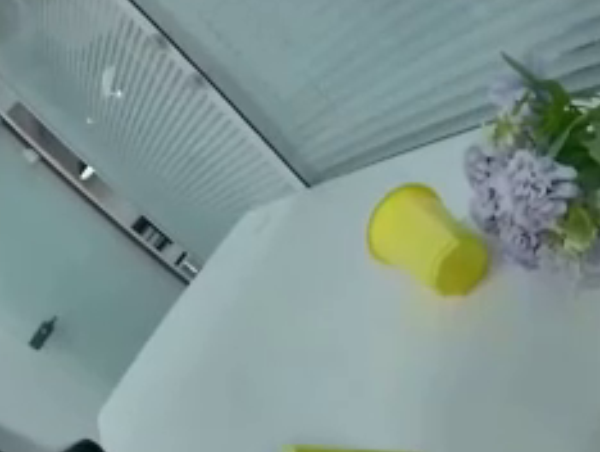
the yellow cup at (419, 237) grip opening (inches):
2.0
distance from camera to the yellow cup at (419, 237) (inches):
10.9
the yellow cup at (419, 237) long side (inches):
3.7
